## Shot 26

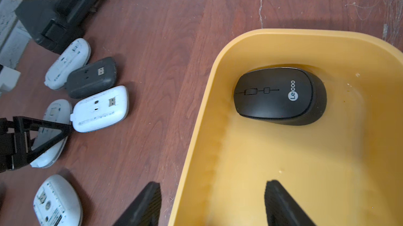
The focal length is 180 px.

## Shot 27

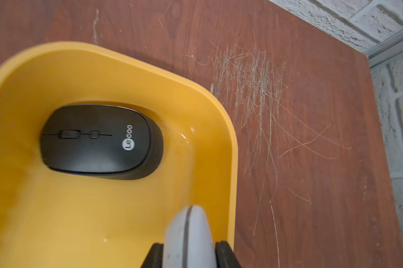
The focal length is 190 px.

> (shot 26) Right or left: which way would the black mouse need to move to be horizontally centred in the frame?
left
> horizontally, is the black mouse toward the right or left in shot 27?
left
